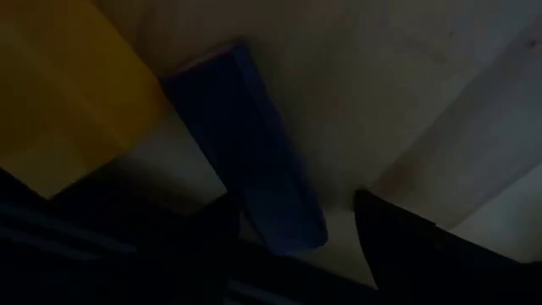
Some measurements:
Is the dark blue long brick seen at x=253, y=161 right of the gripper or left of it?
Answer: Left.
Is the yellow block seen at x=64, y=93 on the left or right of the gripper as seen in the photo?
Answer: Left.
